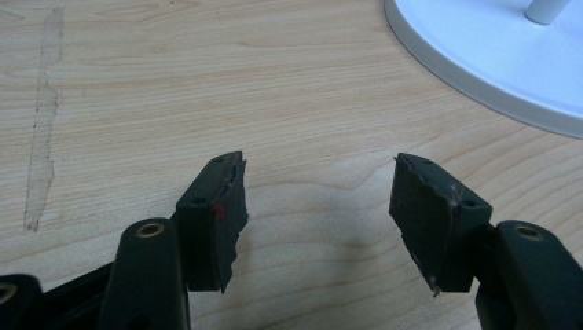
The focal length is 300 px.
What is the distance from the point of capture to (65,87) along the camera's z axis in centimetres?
14.9

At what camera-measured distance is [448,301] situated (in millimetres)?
107

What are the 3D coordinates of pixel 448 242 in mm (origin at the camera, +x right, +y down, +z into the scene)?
(38, 19, 71)

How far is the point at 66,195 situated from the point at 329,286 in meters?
0.108

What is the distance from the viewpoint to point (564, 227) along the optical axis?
5.06 inches

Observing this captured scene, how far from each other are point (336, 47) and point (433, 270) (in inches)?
5.88

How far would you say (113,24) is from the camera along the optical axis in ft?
0.593

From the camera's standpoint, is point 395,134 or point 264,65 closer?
point 395,134

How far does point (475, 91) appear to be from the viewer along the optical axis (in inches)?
6.56

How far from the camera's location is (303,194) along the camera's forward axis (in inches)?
5.01

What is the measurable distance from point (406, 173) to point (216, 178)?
56 millimetres

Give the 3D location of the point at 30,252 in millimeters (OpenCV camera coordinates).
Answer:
(-92, 31, 105)

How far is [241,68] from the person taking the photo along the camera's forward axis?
169mm

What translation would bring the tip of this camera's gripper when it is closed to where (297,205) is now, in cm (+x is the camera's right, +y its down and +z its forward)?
(-0.7, 0.9, 1.0)

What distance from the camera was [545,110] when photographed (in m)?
0.154

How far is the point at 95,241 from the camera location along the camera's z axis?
10.9cm

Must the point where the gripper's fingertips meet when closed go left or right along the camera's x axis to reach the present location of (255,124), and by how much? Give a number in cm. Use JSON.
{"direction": "left", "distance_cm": 2.7}

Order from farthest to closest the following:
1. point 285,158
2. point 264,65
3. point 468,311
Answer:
point 264,65 > point 285,158 > point 468,311

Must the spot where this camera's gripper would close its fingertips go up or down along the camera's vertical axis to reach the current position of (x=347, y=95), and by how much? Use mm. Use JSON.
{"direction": "up", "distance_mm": 46}

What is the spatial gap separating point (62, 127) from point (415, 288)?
16.5 centimetres

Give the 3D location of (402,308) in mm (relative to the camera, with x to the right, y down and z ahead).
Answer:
(39, 51, 105)

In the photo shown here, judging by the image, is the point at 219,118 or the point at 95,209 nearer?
the point at 95,209

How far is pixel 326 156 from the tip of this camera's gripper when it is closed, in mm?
29

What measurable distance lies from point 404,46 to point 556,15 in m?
0.109

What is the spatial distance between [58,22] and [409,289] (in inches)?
9.22

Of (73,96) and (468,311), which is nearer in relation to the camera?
(468,311)

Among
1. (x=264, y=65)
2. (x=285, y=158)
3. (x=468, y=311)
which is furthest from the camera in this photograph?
(x=264, y=65)
